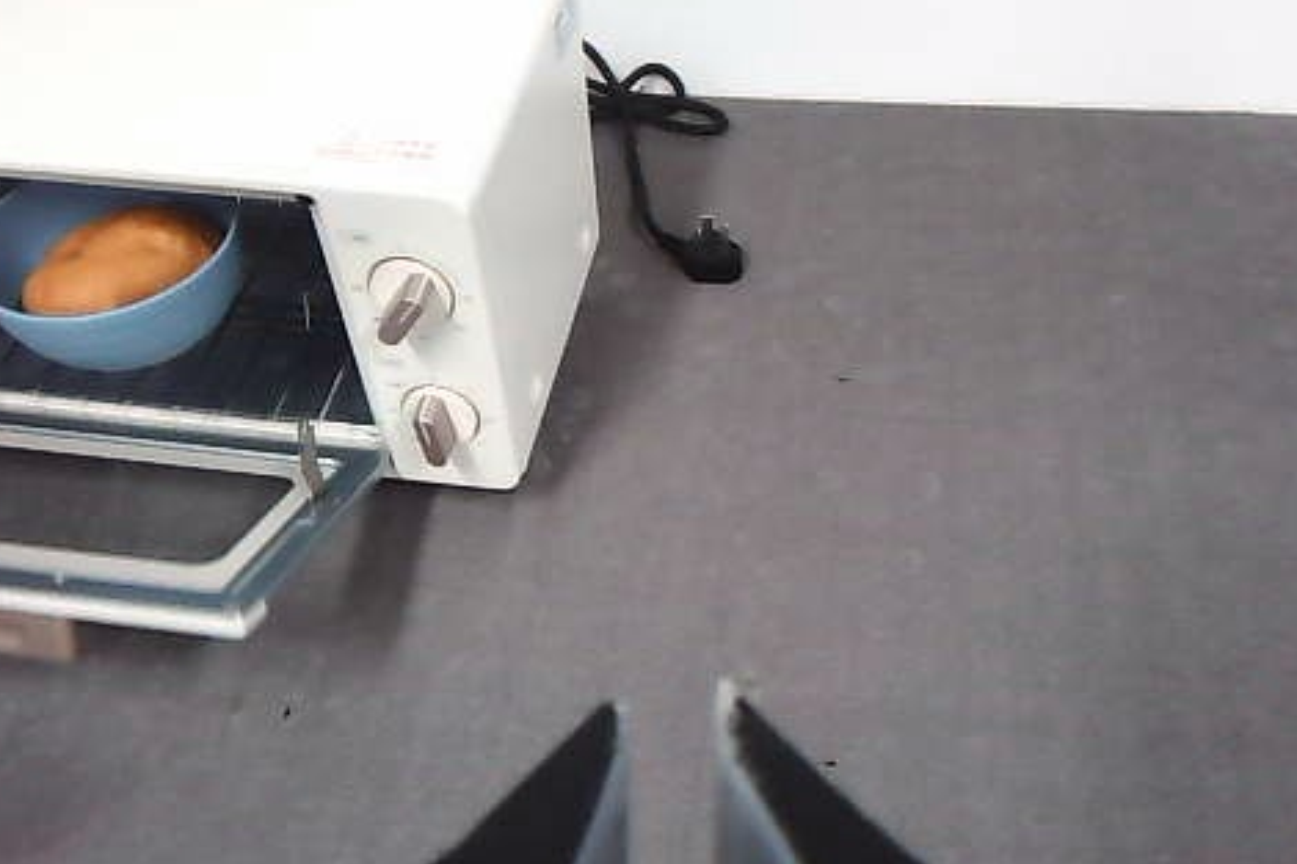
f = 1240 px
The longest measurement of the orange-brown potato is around 9.0 cm.
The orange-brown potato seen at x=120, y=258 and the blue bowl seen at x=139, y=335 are 3.6 cm apart.
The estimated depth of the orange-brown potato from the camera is 57.2 cm.
